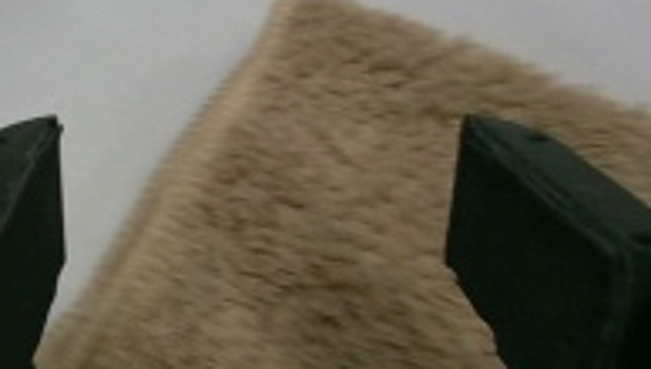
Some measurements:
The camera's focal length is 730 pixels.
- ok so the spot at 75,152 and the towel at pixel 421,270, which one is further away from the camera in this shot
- the spot at 75,152
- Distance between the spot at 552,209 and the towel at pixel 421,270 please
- 0.068 m
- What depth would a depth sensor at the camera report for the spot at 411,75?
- 0.172 m
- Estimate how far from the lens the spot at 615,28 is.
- 0.201 m
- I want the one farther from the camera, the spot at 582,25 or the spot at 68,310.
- the spot at 582,25
